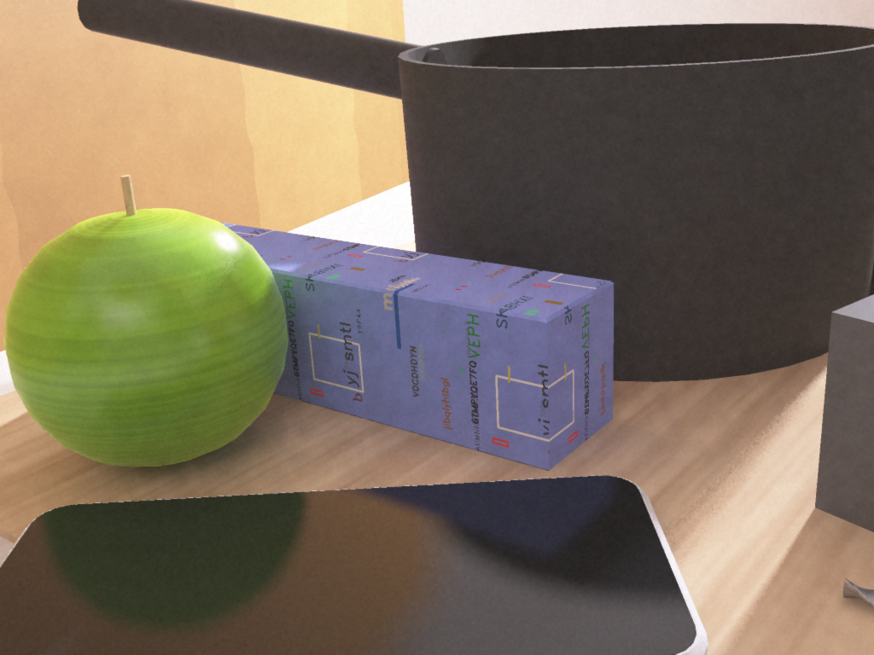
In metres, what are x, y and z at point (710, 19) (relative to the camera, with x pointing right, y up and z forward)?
(1.082, 1.221, 3.936)

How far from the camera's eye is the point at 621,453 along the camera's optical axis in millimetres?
264

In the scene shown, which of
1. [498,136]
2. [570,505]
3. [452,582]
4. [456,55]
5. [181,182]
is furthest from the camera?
[181,182]

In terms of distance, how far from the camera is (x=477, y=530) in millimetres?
217

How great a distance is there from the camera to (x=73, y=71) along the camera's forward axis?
2.048 ft

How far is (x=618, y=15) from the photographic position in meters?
3.843

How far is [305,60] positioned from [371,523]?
0.776 feet

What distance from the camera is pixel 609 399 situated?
0.278 m

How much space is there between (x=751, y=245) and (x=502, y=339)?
3.55 inches

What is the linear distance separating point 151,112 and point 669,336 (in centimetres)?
49.3

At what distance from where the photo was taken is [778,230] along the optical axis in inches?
11.55

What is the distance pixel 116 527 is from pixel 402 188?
0.406 metres

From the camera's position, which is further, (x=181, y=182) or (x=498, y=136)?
(x=181, y=182)

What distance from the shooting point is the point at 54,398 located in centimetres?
24.0

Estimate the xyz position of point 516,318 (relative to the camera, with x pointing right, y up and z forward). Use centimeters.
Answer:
(2.0, 0.2, 24.7)

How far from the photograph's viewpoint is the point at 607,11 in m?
3.827

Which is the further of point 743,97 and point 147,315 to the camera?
point 743,97
